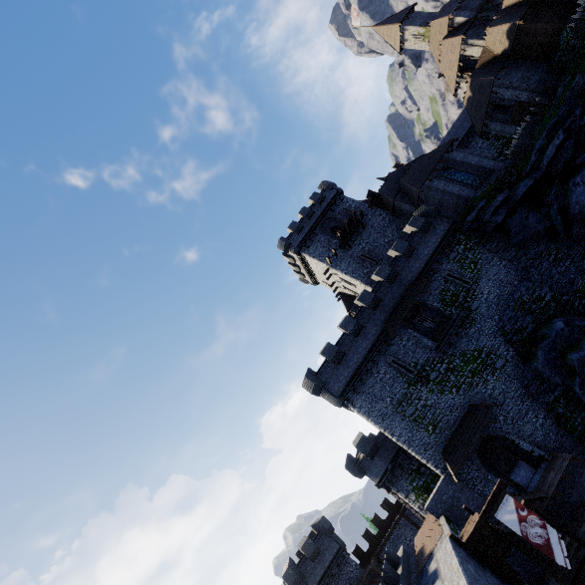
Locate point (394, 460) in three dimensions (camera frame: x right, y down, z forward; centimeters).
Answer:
(930, 1510, 2827)

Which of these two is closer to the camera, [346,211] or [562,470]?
[562,470]

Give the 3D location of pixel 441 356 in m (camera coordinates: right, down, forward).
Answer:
(12.55, 5.29, 26.25)

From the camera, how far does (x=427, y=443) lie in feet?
79.3

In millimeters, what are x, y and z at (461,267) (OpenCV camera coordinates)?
(15395, -2223, 28592)

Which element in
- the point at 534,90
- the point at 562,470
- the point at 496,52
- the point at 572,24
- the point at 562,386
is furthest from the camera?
the point at 496,52

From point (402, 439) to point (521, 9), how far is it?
40288mm

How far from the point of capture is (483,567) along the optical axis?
12.8 metres

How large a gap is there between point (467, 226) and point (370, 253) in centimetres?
1123

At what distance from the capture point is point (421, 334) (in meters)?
27.8

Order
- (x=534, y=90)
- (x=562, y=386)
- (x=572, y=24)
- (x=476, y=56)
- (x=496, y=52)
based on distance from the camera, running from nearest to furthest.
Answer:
(x=562, y=386)
(x=572, y=24)
(x=534, y=90)
(x=496, y=52)
(x=476, y=56)

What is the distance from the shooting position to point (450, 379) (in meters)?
25.4

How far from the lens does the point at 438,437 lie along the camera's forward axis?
2411 centimetres

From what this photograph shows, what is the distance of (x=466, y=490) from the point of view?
72.9ft

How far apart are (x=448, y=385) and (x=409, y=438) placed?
209 inches

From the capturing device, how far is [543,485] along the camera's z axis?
2017 cm

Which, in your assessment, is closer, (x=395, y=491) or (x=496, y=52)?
(x=395, y=491)

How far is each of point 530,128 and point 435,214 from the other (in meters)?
11.2

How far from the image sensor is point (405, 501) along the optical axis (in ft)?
99.0

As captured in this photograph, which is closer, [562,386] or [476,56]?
[562,386]

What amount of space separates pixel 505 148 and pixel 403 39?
21.4m

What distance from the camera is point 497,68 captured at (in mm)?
31746

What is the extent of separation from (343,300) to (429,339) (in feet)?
59.8
